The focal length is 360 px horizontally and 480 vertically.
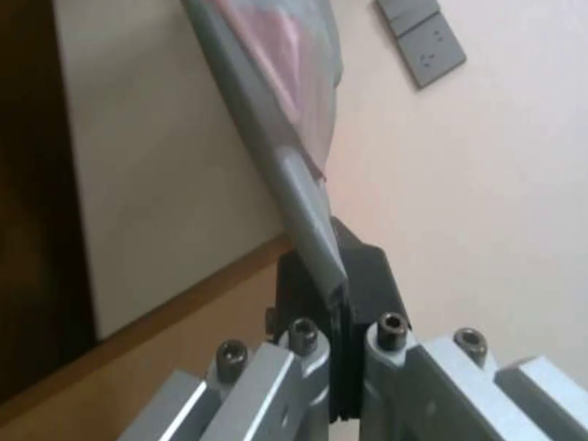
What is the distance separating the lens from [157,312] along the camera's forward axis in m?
0.254

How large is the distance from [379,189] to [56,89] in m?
0.518

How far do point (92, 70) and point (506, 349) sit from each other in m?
0.561

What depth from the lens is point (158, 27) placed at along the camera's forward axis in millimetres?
318

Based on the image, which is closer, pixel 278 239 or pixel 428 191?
pixel 278 239

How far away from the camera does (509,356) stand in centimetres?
48.7

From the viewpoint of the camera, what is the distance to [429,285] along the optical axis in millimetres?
533

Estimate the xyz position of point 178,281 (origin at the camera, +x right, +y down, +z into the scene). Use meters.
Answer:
(-0.084, 0.033, 0.258)

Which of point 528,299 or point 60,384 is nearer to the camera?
point 60,384

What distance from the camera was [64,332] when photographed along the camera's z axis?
1.659 ft

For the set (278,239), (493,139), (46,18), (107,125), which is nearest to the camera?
(278,239)

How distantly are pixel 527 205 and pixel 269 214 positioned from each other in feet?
1.514

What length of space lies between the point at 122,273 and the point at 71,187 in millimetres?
432

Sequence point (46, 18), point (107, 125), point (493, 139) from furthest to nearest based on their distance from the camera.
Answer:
point (493, 139) > point (46, 18) > point (107, 125)

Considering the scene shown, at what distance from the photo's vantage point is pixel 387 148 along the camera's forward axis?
598mm

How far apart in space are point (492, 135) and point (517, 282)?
0.179m

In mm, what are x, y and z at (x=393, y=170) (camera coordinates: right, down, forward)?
(164, -61, 587)

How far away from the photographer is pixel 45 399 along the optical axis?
0.261 metres

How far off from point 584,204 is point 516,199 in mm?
89

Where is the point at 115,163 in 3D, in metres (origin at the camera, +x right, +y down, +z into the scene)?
(-0.146, -0.035, 0.292)

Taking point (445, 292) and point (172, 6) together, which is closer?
point (172, 6)

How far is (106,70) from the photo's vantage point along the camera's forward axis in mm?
316

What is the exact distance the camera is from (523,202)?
1.749 ft
